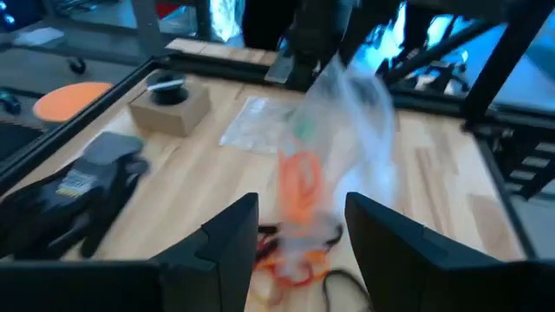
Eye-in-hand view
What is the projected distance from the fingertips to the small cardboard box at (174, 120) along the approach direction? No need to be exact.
I'd say 38cm.
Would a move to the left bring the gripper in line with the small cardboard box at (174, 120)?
Yep.
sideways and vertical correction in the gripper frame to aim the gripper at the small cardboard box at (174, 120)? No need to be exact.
Move 19cm left and 5cm down.
